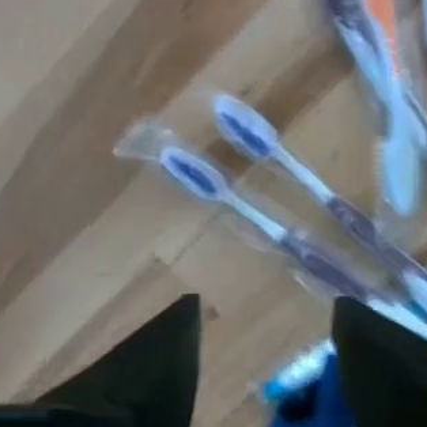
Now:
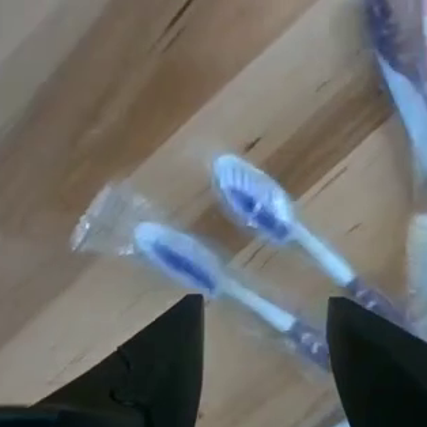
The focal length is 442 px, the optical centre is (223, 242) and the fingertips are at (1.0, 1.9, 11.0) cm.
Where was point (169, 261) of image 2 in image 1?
[180, 168]
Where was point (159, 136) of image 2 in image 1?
[178, 84]
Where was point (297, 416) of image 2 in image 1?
[297, 324]
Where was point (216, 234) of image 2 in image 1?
[223, 159]
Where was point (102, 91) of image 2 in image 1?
[140, 54]
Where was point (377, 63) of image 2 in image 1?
[337, 27]
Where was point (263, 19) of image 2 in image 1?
out of view
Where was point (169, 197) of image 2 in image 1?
[187, 130]
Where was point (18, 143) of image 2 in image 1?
[86, 89]
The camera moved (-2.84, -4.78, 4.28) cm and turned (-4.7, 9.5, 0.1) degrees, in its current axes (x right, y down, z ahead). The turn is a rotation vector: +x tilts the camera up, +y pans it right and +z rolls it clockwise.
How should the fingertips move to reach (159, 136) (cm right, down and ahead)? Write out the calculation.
Same point in image 1: (178, 84)
Lens distortion: small
Without the rotation = (178, 84) rotated by (4.7, -9.5, -0.1) degrees = (99, 36)
Parallax in y = 36 - 136 = -100 px
Pixels from centre = 36 - 242 = -206 px
Depth = (focal length * move down - pixels from centre * move ahead) / parallax = (442 * (-4.78) - (-206) * 4.28) / (-100) = (-2112.76 - (-881.68)) / (-100) = -1231.08 / (-100) = 12.3 cm
Right of the camera = (x - centre x) * depth / focal length = (159 - 223) * 12.3 / 442 = -1.8 cm
Down from the camera = (y - centre y) * depth / focal length = (136 - 242) * 12.3 / 442 = -2.9 cm
Offset = (right, down, depth) - fingertips = (-1.8, -2.9, 12.3) - (1.0, 1.9, 11.0) = (-2.8, -4.8, 1.3) cm
Would closing now pinch that exact spot? no
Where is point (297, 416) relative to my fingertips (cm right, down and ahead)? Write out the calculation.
Same point in image 1: (297, 324)
Lens distortion: small
Without the rotation = (297, 324) rotated by (4.7, -9.5, -0.1) degrees = (223, 286)
Parallax in y = 286 - 416 = -130 px
Pixels from centre = 286 - 242 = 44 px
Depth = (focal length * move down - pixels from centre * move ahead) / parallax = (442 * (-4.78) - 44 * 4.28) / (-130) = (-2112.76 - 188.32) / (-130) = -2301.08 / (-130) = 17.7 cm
Right of the camera = (x - centre x) * depth / focal length = (297 - 223) * 17.7 / 442 = 3.0 cm
Down from the camera = (y - centre y) * depth / focal length = (416 - 242) * 17.7 / 442 = 7.0 cm
Offset = (right, down, depth) - fingertips = (3.0, 7.0, 17.7) - (1.0, 1.9, 11.0) = (2.0, 5.1, 6.7) cm
Would closing now pinch that exact spot? no
